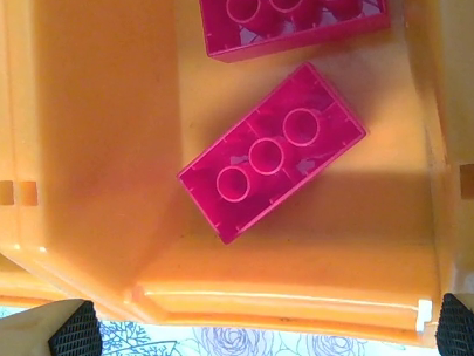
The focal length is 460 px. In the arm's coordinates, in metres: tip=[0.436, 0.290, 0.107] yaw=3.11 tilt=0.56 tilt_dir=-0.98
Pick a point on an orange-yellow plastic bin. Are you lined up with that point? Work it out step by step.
Orange-yellow plastic bin: at (84, 97)
Going straight down, the gripper lands at: (334, 246)
Offset right in the picture: about -0.068 m
Offset up in the picture: about 0.051 m
Picture right, in the arm's axes = (cos(yaw), sin(yaw)) = (cos(3.11), sin(3.11)) = (-1.000, 0.032)
Picture up, in the arm's axes = (-sin(yaw), cos(yaw)) = (-0.032, -1.000)
Move = offset right * picture right + offset up * picture up = -0.068 * (-1.000, 0.032) + 0.051 * (-0.032, -1.000) = (0.066, -0.053) m
Target = tip + move = (0.436, 0.290) + (0.066, -0.053) = (0.502, 0.237) m
Distance to move = sqrt(0.066^2 + (-0.053)^2) = 0.085 m
Lined up (within 0.02 m)? 0.085 >= 0.02, so no
